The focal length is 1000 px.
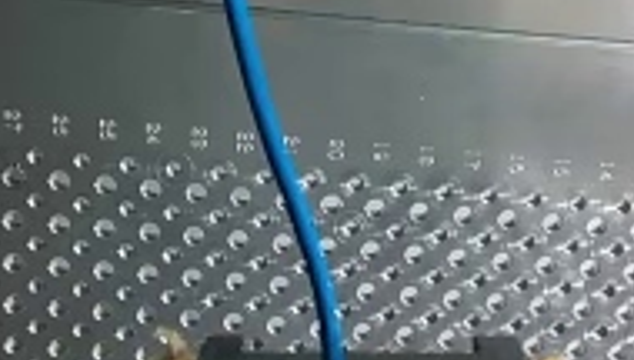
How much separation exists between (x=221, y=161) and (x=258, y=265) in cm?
5.1

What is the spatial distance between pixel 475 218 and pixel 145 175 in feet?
0.484

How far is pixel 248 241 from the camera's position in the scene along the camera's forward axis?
0.452 metres

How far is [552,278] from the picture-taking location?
1.485 ft

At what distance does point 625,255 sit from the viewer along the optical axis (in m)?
0.449

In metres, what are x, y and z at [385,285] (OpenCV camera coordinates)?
(0.031, 0.048, 0.455)

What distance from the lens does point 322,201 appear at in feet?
1.466

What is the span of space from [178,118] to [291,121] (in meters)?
0.049

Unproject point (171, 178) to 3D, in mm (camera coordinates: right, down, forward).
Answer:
(-64, -1, 446)

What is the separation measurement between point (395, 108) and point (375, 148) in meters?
0.019

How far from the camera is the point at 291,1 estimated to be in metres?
0.427

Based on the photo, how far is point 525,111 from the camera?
0.435m

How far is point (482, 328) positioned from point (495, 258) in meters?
0.034

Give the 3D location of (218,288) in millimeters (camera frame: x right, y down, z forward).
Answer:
(-45, 50, 457)

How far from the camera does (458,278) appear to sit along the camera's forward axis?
45.3cm

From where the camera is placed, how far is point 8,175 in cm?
44.8

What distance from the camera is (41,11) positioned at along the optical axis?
430 mm

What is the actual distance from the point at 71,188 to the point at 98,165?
1.6 cm
